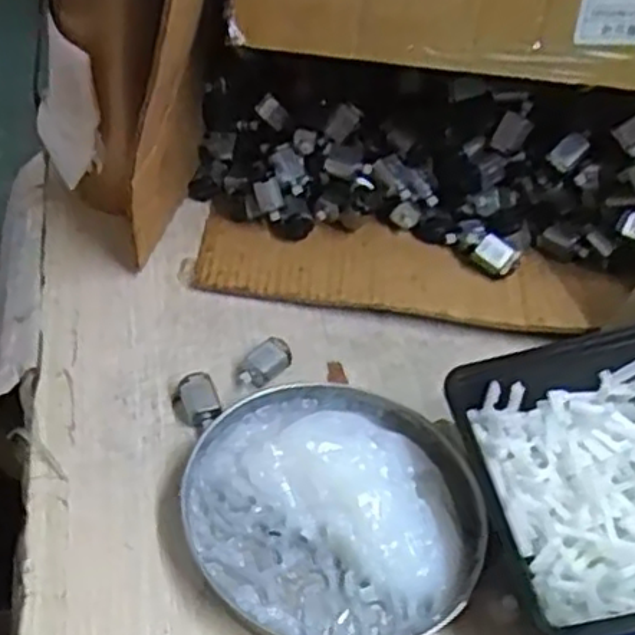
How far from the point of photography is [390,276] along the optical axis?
1.707 feet

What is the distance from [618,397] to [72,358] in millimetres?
285

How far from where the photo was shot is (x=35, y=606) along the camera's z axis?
1.181 feet

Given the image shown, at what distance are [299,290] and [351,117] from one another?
0.363ft

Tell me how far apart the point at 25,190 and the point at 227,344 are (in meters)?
0.183

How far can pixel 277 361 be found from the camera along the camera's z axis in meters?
0.465

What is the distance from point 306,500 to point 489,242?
21.0cm

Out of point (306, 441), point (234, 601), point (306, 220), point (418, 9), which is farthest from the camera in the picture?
point (306, 220)

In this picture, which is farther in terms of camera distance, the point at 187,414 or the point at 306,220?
the point at 306,220

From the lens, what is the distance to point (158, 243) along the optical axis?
0.512 metres

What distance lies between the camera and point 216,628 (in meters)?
0.371

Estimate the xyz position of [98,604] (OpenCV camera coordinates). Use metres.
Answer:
(-0.100, 0.132, 0.366)

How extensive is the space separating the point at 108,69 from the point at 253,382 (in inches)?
7.64

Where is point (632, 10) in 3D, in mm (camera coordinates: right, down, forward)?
(153, -149, 459)

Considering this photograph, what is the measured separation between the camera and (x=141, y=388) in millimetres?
448

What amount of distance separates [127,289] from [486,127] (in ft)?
0.775

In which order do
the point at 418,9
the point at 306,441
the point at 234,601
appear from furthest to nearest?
1. the point at 418,9
2. the point at 306,441
3. the point at 234,601

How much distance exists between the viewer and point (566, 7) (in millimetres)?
457

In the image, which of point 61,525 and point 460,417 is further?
point 460,417

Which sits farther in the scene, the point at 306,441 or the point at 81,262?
the point at 81,262

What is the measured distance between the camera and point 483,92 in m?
0.543

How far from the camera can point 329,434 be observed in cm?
42.1

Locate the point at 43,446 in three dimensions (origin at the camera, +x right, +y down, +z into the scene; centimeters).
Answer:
(-14.0, 6.6, 41.1)
